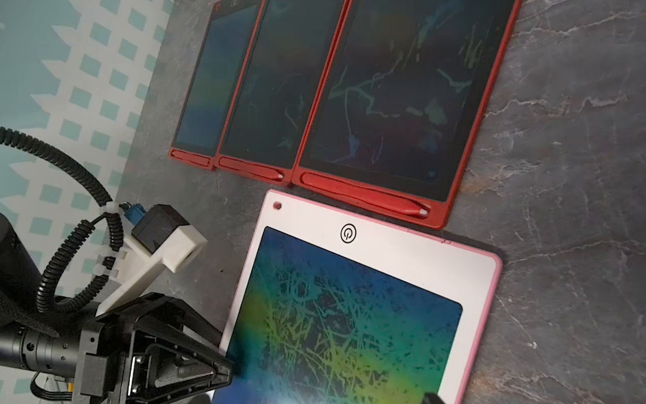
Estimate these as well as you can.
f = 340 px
[INFO] pixel (x=176, y=122) depth: 52.5 cm
[INFO] depth at pixel (x=590, y=33): 18.0 cm
[INFO] distance from camera to pixel (x=607, y=19): 17.7 cm
[INFO] estimated depth of pixel (x=526, y=183): 18.0 cm
[INFO] pixel (x=342, y=256) z distance from camera: 24.6 cm
[INFO] greater camera distance (pixel (x=332, y=373), pixel (x=242, y=307)): pixel (x=242, y=307)
[INFO] measured distance pixel (x=332, y=373) to pixel (x=176, y=122): 43.8 cm
[INFO] distance pixel (x=607, y=19) to pixel (x=590, y=33): 0.8 cm
